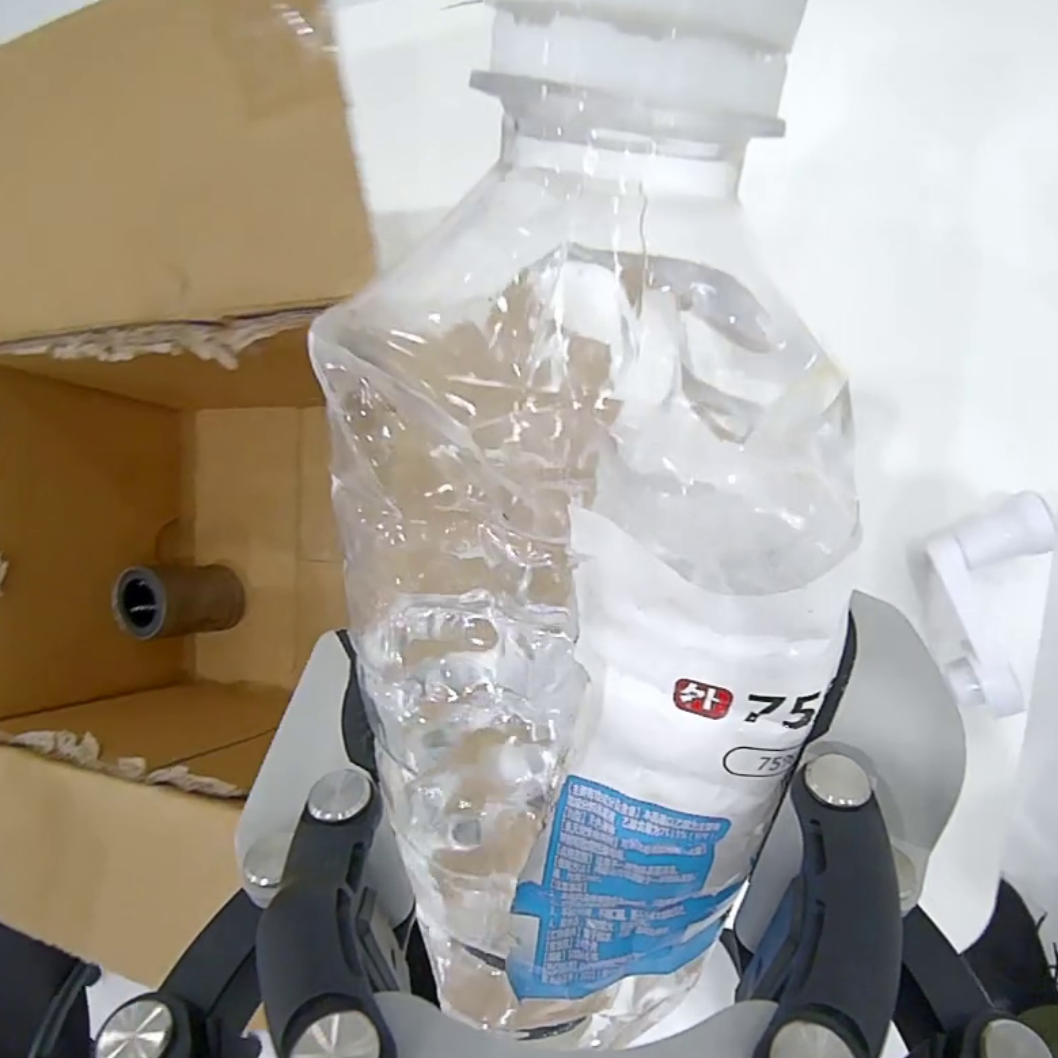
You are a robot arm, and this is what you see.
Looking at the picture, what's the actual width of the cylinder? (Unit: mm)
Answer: Roughly 49 millimeters.
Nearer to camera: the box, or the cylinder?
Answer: The box.
